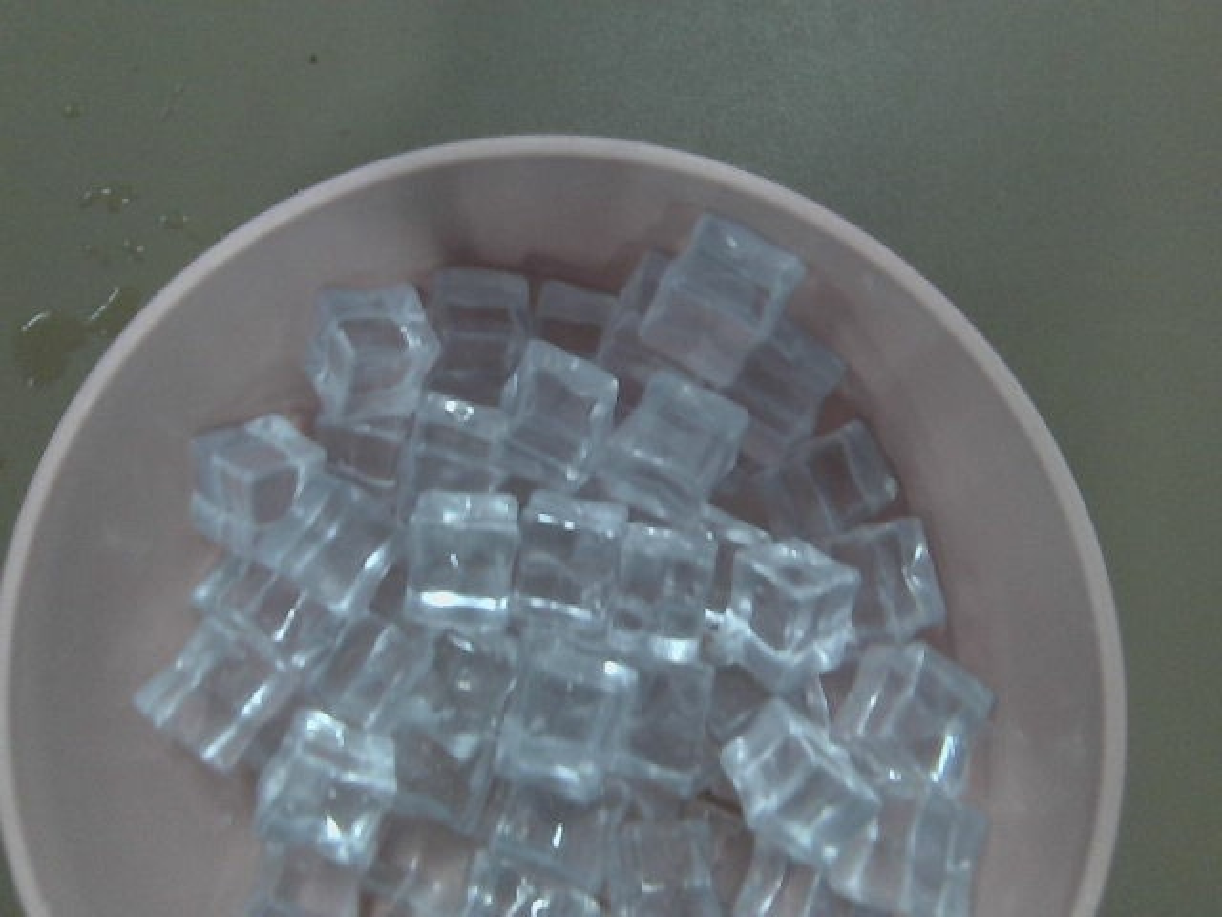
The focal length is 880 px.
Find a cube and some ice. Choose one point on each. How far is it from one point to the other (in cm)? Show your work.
Cube: pixel (375, 348), depth ≈ 19.2 cm
Ice: pixel (722, 295), depth ≈ 17.2 cm
Difference across the image ≈ 7.3 cm
Depth difference = 19.2 − 17.2 = 2.0 cm
Straight-line distance = √(difference across the image² + depth difference²) = √(7.3² + 2.0²) = 7.6 cm
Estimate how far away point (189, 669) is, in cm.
19.3
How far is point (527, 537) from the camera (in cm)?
19.0
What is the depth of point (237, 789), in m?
0.20
